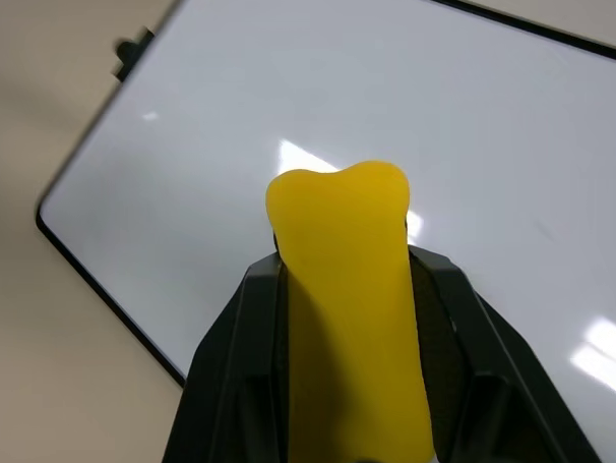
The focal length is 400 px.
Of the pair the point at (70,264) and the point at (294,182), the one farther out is the point at (70,264).
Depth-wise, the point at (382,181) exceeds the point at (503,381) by 33 millimeters.
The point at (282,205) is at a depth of 95 millimeters.
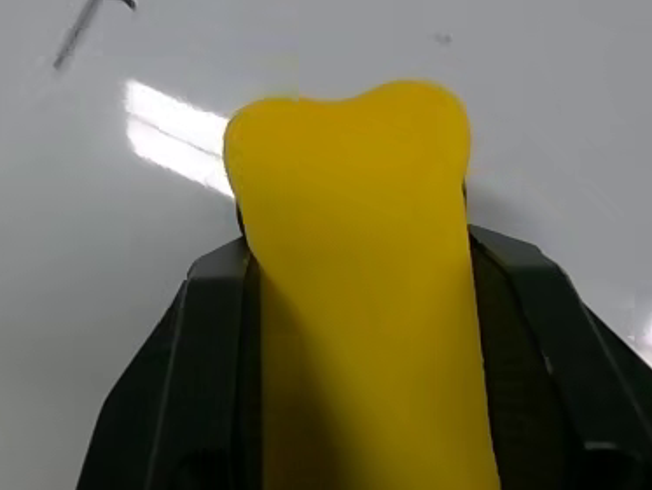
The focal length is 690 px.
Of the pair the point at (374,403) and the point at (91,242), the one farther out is the point at (91,242).
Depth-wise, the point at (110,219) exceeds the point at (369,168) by 54 millimeters.
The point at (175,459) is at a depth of 62 millimeters.
